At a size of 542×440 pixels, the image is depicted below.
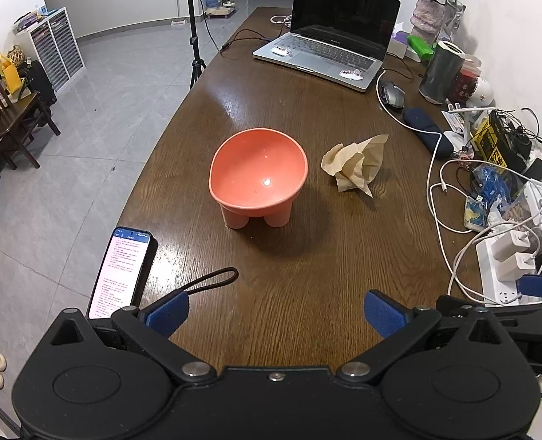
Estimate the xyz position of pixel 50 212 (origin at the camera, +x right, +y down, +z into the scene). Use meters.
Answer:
(-1.421, -0.060, 1.319)

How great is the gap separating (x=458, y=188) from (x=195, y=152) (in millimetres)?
536

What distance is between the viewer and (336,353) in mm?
322

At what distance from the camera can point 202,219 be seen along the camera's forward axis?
1.367 feet

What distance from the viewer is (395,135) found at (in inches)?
20.80

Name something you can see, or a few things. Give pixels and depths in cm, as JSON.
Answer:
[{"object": "crumpled beige paper towel", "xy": [357, 163], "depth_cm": 40.2}, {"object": "phone", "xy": [122, 271], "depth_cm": 36.4}, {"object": "dark wooden table", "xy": [307, 269], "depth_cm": 38.1}, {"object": "open laptop", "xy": [328, 40], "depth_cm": 71.0}, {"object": "orange bowl", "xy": [258, 170], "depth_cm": 40.1}]

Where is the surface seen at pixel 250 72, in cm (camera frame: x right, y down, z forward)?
(-5.4, -38.3, 62.8)

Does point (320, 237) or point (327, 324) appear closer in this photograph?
point (327, 324)

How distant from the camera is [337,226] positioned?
0.416 meters

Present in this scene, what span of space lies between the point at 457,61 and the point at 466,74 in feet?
0.357

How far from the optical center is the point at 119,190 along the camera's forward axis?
139.6cm

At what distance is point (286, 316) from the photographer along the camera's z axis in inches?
13.68

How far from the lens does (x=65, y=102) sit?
1890 mm

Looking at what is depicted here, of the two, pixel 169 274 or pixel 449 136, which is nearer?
pixel 169 274

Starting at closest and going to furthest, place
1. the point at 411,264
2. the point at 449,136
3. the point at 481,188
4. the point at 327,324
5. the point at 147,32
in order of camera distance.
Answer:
1. the point at 327,324
2. the point at 411,264
3. the point at 481,188
4. the point at 449,136
5. the point at 147,32

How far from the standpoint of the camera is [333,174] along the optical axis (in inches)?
17.11

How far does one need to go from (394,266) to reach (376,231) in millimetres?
63

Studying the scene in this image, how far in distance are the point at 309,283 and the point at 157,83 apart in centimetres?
220.4
